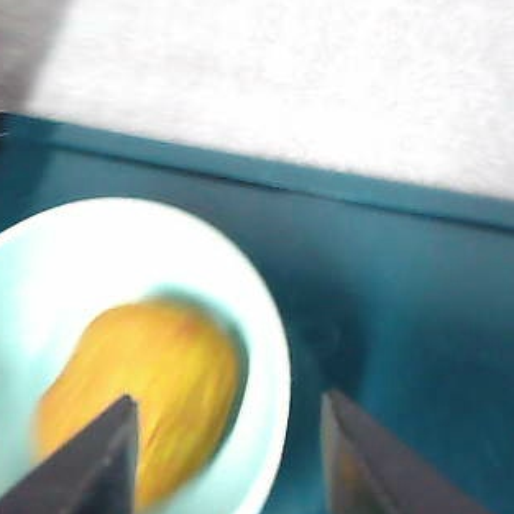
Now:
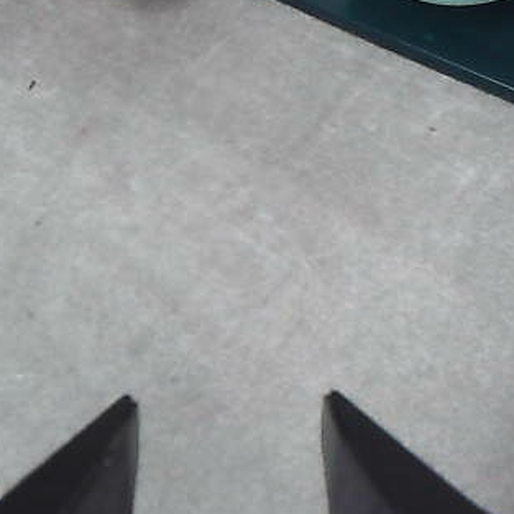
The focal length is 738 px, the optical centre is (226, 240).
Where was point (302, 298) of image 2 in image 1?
out of view
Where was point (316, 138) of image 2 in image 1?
out of view
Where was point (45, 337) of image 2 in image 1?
out of view
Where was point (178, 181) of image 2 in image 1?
out of view
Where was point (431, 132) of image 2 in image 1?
out of view
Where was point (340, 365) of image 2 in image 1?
out of view
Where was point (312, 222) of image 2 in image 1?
out of view
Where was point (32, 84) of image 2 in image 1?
out of view
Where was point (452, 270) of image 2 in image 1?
out of view
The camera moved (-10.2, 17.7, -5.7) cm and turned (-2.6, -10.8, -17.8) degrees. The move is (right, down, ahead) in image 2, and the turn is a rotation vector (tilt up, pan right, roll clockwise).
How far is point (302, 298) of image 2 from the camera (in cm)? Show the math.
Same point in image 1: out of view, so can't triangulate
Depth ≈ 29.6 cm
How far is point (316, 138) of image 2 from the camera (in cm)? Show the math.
Same point in image 1: out of view, so can't triangulate
Depth ≈ 31.9 cm
